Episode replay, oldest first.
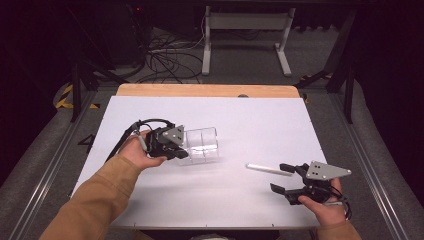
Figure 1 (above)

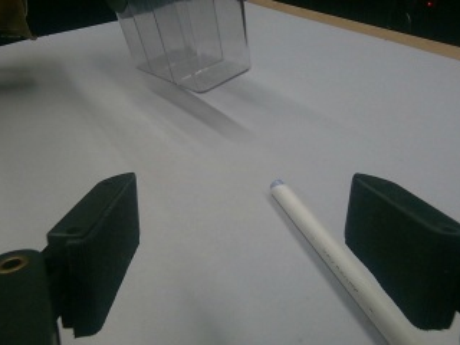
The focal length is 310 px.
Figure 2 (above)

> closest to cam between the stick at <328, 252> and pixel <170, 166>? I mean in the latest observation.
The stick at <328, 252>.
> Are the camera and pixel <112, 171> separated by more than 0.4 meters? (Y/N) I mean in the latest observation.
N.
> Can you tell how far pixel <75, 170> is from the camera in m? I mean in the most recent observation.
Depth: 0.251 meters.
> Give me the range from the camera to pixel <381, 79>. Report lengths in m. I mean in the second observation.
Roughly 0.362 meters from the viewpoint.
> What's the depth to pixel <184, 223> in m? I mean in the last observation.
I'd estimate 0.208 meters.
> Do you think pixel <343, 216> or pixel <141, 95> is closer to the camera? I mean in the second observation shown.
Pixel <343, 216> is nearer the lens.
